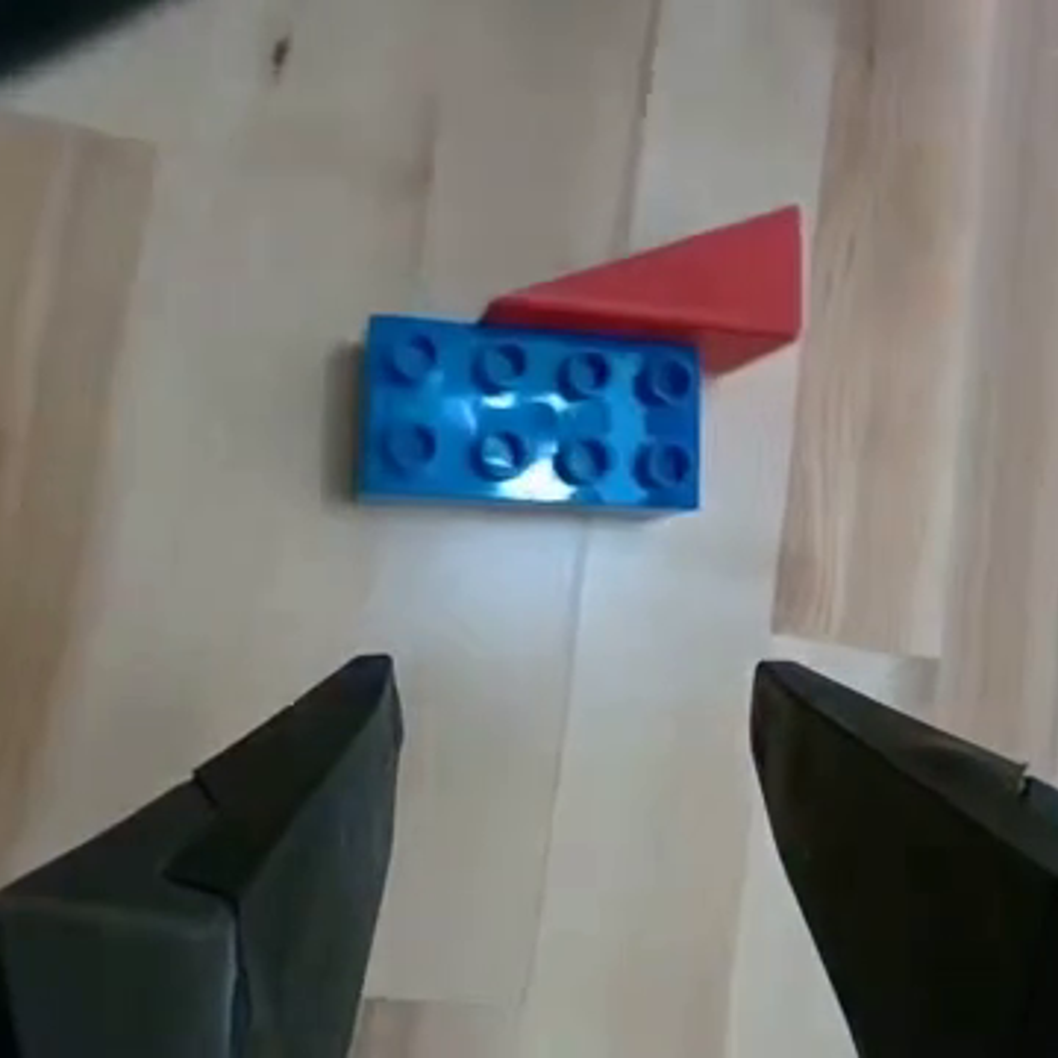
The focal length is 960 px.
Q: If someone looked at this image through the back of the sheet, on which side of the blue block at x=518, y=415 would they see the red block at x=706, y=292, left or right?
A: Left.
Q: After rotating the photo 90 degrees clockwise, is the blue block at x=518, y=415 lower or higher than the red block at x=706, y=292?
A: Higher.
